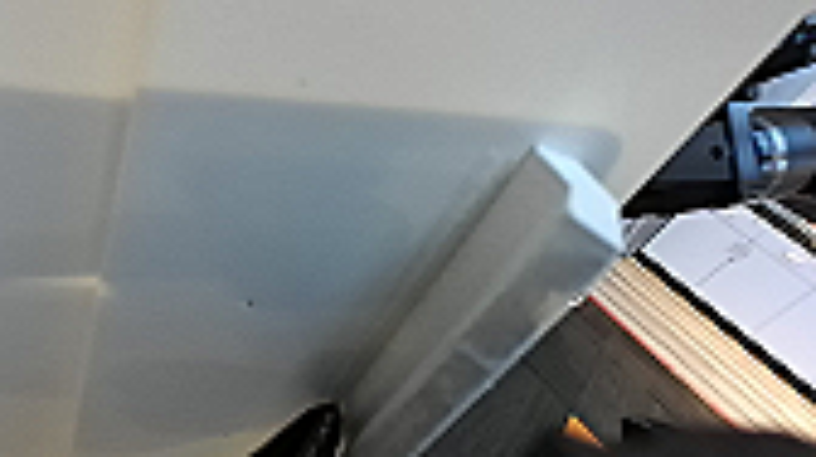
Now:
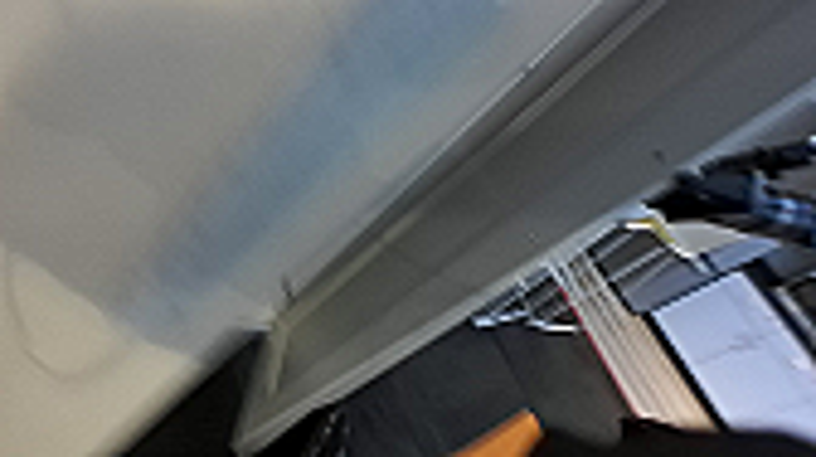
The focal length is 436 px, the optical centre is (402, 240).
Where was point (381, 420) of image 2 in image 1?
out of view
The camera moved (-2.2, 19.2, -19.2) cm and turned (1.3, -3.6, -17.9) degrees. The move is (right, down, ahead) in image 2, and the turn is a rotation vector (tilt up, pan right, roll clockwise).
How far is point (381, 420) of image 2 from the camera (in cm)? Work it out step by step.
Match in image 1: out of view, so can't triangulate
Estimated depth ≈ 136.6 cm
